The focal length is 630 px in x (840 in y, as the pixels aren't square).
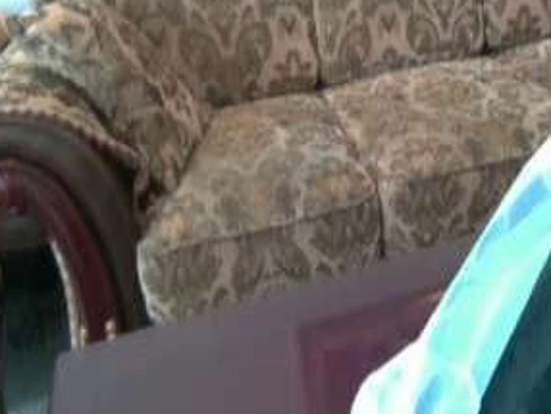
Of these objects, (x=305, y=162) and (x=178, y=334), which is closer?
(x=178, y=334)

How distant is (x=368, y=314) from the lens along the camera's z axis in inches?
35.51

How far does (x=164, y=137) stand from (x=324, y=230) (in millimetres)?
393

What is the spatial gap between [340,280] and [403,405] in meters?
0.817

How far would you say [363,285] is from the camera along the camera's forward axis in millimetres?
957

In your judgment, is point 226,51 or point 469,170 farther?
point 226,51

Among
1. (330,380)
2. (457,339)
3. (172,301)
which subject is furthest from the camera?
(172,301)

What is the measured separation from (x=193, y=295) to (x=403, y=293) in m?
0.556

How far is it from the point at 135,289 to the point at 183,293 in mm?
112

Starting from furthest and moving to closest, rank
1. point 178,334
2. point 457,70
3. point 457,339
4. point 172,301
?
point 457,70
point 172,301
point 178,334
point 457,339

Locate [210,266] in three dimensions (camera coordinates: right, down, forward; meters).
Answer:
(-0.131, 0.096, 1.343)

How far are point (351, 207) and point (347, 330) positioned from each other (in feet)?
1.673

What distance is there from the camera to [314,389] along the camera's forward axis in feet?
2.596

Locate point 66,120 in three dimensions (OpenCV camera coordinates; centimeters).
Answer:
(-40.2, -12.2, 130.5)

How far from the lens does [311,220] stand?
135.1 centimetres

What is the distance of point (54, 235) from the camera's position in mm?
1324

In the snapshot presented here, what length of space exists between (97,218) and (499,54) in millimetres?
1257

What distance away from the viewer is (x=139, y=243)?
137.6 centimetres

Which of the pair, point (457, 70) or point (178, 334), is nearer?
point (178, 334)

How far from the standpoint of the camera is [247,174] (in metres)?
1.430

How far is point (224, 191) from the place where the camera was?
4.570 feet

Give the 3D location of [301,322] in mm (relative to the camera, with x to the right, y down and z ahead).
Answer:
(40, 128, 916)

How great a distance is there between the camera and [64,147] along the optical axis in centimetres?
129.8
